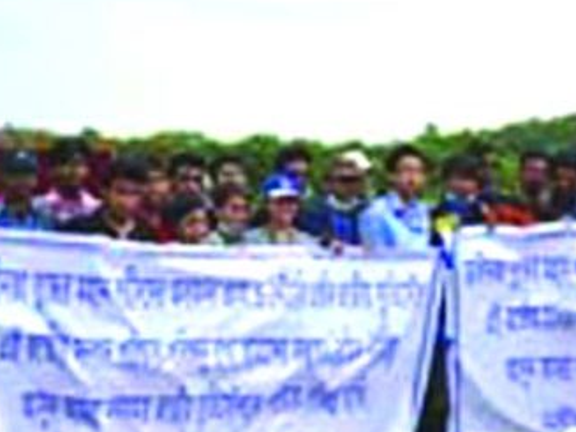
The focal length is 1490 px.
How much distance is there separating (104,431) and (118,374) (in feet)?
0.94

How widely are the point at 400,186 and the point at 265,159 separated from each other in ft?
48.4

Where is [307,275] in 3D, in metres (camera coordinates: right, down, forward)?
(0.11, 0.33, 8.12)

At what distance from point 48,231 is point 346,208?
1955 millimetres

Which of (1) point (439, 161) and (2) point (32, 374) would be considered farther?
(1) point (439, 161)

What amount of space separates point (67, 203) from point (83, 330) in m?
0.90

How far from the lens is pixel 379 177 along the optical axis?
15.5m

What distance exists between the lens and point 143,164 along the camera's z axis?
26.6 feet

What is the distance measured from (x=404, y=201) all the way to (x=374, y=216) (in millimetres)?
253

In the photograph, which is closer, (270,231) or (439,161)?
(270,231)

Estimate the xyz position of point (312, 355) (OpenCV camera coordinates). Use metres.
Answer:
(0.14, 0.76, 8.13)

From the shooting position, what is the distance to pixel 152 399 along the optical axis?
7.68 m

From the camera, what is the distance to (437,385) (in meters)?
8.66

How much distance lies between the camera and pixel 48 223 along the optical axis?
778 cm

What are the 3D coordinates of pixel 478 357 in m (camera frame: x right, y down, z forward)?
(1.09, 0.81, 8.48)

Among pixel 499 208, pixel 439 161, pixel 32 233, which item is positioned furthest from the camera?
pixel 439 161

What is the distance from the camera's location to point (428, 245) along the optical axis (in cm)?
860

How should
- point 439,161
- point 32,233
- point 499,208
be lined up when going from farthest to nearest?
point 439,161
point 499,208
point 32,233

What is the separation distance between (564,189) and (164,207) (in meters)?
2.69

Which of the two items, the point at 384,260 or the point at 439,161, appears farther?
the point at 439,161

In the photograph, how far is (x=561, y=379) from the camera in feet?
27.9

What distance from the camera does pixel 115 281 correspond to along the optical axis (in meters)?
7.59

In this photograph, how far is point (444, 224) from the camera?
888 cm
